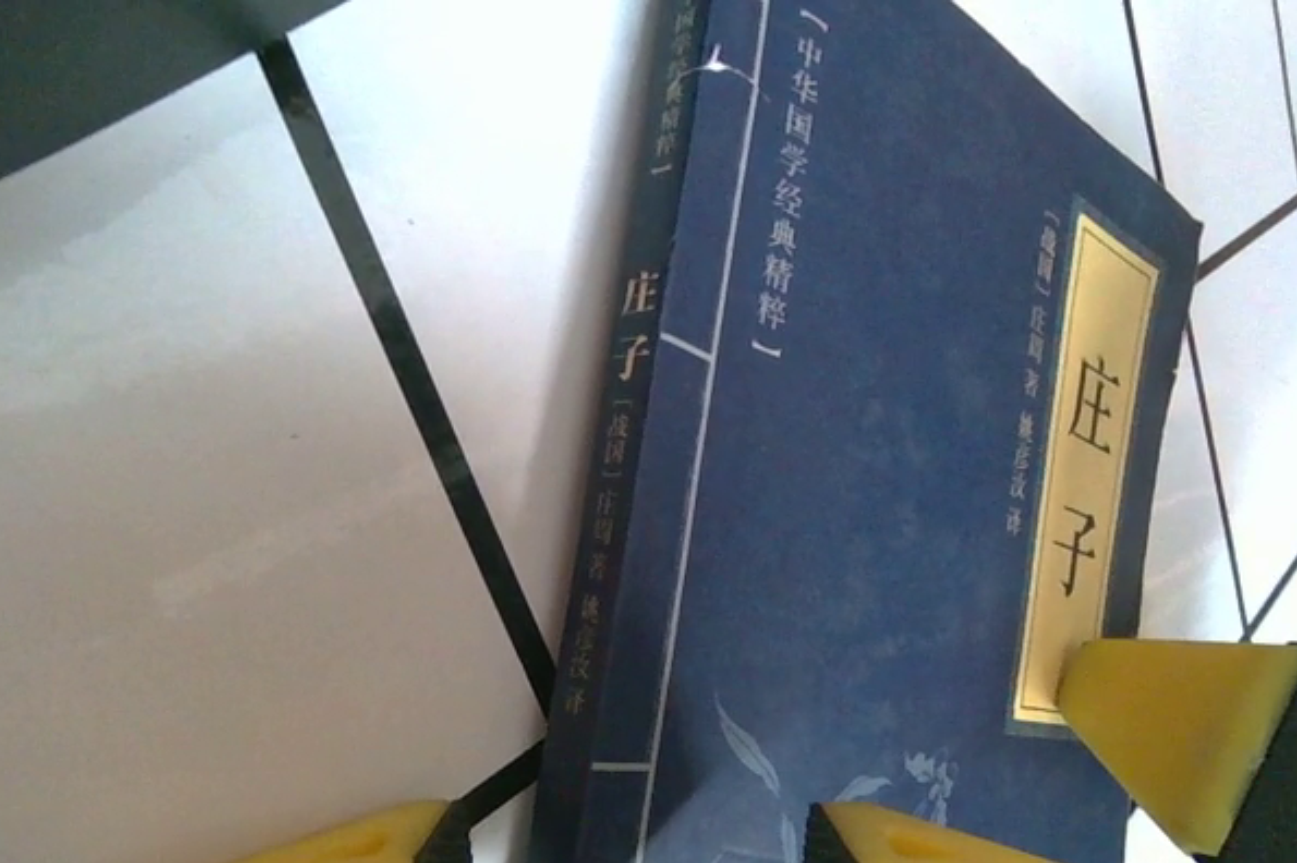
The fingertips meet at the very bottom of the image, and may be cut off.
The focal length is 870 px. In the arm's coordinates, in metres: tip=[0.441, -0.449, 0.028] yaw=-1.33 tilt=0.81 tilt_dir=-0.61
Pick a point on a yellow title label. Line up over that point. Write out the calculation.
Yellow title label: pixel (1110, 295)
Going straight down, the gripper lands at: (622, 836)
Gap right in the image ≈ 0.111 m
Gap up in the image ≈ 0.081 m
Image right, in the arm's axes = (cos(yaw), sin(yaw)) = (cos(-1.33), sin(-1.33)) = (0.238, -0.971)
Image up, in the arm's axes = (-sin(yaw), cos(yaw)) = (0.971, 0.238)
Move = gap right × image right + gap up × image up = 0.111 × (0.238, -0.971) + 0.081 × (0.971, 0.238) = (0.105, -0.089) m
Target = tip + move = (0.441, -0.449) + (0.105, -0.089) = (0.546, -0.538) m
Length of the move = √(0.105² + (-0.089)²) = 0.138 m
Lined up before the move (within 0.02 m)? 0.138 ≥ 0.02, so no
